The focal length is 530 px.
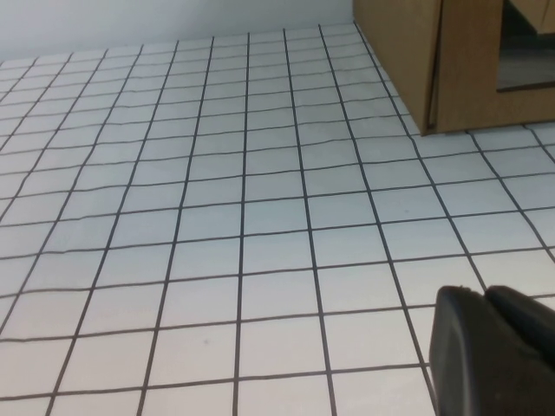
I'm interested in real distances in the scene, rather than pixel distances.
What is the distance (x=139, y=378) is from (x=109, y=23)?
21.45 inches

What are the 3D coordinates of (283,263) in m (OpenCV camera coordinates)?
(0.003, 0.032, 0.332)

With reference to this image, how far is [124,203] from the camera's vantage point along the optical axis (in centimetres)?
40.4

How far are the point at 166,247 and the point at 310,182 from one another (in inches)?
4.70

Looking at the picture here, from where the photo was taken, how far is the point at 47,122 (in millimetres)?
534

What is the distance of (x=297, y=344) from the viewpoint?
0.281 metres

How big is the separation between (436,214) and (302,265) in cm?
10.1

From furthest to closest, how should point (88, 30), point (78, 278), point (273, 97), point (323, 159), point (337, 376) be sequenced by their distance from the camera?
point (88, 30) → point (273, 97) → point (323, 159) → point (78, 278) → point (337, 376)

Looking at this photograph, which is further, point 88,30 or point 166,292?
point 88,30

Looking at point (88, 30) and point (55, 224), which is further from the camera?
point (88, 30)

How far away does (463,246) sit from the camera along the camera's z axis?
1.078 feet

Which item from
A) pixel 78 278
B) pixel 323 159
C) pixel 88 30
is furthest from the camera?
pixel 88 30

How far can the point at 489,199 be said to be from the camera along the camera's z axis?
36.3 centimetres

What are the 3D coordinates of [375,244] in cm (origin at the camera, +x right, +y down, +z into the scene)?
(6.1, 2.0, 33.7)

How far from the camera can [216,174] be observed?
1.391 feet

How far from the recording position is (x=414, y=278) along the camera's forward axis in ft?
1.019

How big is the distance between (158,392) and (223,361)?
3.5cm

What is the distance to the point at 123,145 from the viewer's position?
0.478 m

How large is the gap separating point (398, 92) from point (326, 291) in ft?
0.883

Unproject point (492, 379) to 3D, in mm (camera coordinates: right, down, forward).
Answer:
(32, 25, 79)

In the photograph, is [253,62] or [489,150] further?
[253,62]

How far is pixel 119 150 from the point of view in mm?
472

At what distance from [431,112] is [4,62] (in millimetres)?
561
